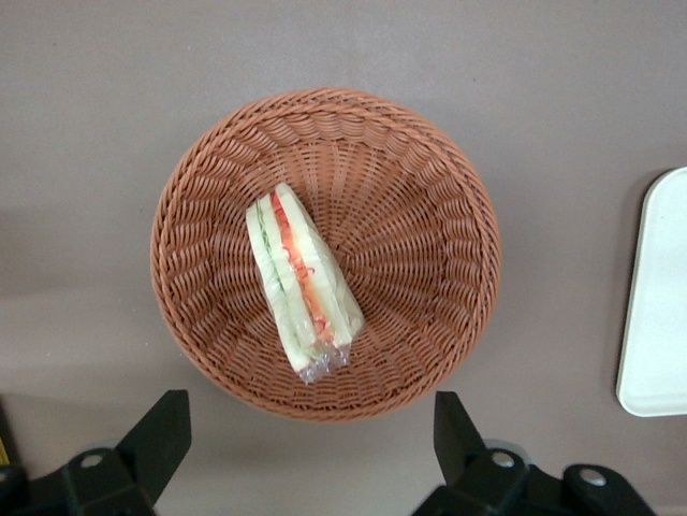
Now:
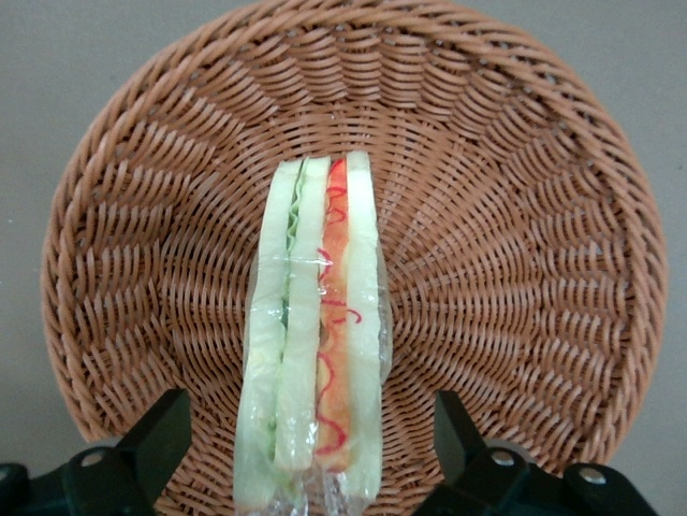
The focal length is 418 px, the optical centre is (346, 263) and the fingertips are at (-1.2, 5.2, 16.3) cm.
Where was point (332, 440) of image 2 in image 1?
[321, 327]
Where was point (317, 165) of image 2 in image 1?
[264, 201]
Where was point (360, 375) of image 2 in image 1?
[323, 295]
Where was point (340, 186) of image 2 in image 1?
[280, 207]
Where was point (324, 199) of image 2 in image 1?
[275, 219]
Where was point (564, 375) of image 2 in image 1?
[460, 281]
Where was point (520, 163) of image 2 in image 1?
[407, 161]
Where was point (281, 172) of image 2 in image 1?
[249, 214]
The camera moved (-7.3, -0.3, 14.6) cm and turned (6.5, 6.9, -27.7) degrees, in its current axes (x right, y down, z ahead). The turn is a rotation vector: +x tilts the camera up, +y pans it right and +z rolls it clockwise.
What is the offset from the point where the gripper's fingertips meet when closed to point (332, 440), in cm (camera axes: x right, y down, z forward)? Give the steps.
In image 1: (321, 327)
Lens distortion: small
Without the rotation = (321, 327) rotated by (-6.5, -6.9, 27.7) degrees = (231, 344)
Shift in x = 231 - 332 = -101 px
Pixels from centre = 231 - 346 = -115 px
Depth = (focal length * move right - pixels from centre * move ahead) / shift = (418 * (-7.3) - (-115) * 14.6) / (-101) = (-3051.4 - (-1679)) / (-101) = -1372.4 / (-101) = 13.6 cm
Right of the camera = (x - centre x) * depth / focal length = (332 - 346) * 13.6 / 418 = -0.5 cm
Down from the camera = (y - centre y) * depth / focal length = (440 - 263) * 13.6 / 418 = 5.8 cm
Offset = (right, down, depth) - fingertips = (-0.5, 5.8, 13.6) - (-1.2, 5.2, 16.3) = (0.7, 0.6, -2.7) cm
Is that point where the fingertips would close? maybe
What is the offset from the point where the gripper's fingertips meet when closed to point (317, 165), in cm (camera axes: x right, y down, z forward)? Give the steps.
In image 1: (264, 201)
Lens distortion: small
Without the rotation = (264, 201) rotated by (-6.5, -6.9, 27.7) degrees = (242, 203)
Shift in x = 242 - 317 = -75 px
Pixels from centre = 242 - 346 = -104 px
Depth = (focal length * move right - pixels from centre * move ahead) / shift = (418 * (-7.3) - (-104) * 14.6) / (-75) = (-3051.4 - (-1518.4)) / (-75) = -1533 / (-75) = 20.4 cm
Right of the camera = (x - centre x) * depth / focal length = (317 - 346) * 20.4 / 418 = -1.4 cm
Down from the camera = (y - centre y) * depth / focal length = (165 - 263) * 20.4 / 418 = -4.8 cm
Offset = (right, down, depth) - fingertips = (-1.4, -4.8, 20.4) - (-1.2, 5.2, 16.3) = (-0.2, -10.0, 4.1) cm
Is that point where the fingertips would close? no
